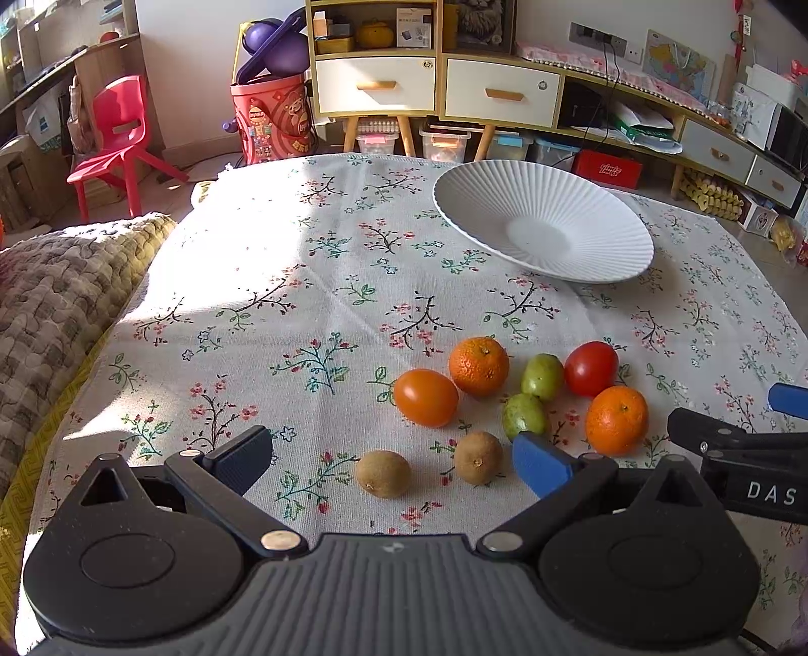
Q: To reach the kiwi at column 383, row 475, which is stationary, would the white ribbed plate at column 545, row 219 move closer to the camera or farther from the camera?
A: closer
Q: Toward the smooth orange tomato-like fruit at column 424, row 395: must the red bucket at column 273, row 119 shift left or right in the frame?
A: right
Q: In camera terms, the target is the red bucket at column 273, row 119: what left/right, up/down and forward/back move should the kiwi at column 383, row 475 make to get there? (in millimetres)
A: 374 left, then 777 up, then 820 forward
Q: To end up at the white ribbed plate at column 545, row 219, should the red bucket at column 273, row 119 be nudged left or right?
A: right
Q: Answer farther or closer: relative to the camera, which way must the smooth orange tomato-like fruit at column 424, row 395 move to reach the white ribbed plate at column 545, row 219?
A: farther
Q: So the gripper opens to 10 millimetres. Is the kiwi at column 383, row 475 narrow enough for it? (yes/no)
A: no
